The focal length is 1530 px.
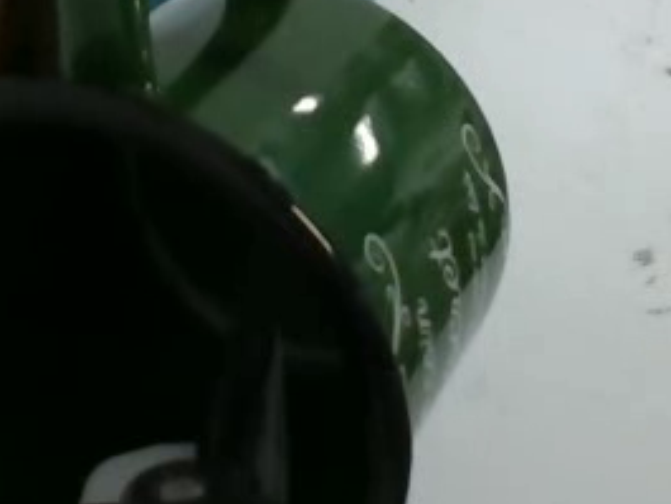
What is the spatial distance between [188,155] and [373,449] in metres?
0.05

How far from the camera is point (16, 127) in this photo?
20.2 centimetres

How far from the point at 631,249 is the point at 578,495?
0.10 metres

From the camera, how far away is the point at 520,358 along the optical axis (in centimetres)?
39.4

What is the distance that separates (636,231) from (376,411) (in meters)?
0.26

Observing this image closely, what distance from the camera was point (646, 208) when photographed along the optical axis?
0.46 m

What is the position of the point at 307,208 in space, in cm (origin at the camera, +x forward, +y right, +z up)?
(19.9, -0.4, 0.6)

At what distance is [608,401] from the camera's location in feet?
1.30

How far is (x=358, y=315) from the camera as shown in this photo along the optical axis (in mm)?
195

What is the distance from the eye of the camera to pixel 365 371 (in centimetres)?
19.8

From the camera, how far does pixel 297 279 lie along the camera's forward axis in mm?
198

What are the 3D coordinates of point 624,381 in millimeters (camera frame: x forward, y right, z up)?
(402, 76, -34)

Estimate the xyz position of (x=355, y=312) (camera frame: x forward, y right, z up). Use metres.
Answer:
(0.195, 0.003, -0.008)

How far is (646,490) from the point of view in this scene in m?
0.38

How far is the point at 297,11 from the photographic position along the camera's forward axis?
0.768 ft

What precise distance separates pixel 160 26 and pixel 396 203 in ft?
0.15
